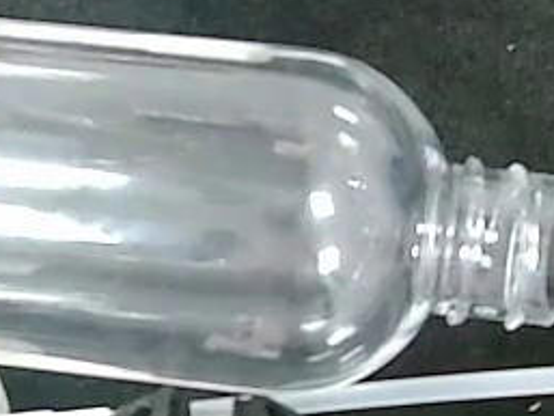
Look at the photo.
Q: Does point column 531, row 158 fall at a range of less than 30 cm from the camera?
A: yes
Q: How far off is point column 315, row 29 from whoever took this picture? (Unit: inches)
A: Approximately 6.3 in.
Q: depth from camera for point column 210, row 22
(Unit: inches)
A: Roughly 6.3 in.
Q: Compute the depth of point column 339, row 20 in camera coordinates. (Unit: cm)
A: That's 15.9 cm.
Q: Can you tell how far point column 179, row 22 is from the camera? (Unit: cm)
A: Approximately 16.1 cm.
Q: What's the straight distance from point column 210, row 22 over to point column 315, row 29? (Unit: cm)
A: Approximately 1.7 cm.
